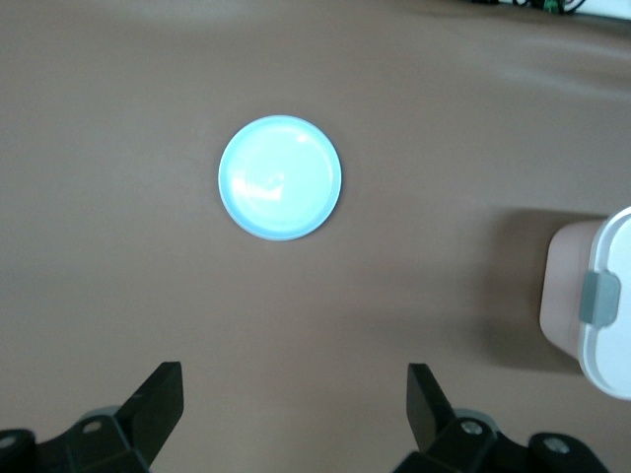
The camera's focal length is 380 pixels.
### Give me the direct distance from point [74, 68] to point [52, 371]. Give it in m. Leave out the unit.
0.477

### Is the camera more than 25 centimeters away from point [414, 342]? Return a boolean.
true

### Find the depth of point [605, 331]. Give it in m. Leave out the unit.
0.450

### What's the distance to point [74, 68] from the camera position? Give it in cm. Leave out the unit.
58.3

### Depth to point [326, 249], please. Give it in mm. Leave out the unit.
598

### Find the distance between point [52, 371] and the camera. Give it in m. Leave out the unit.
0.606

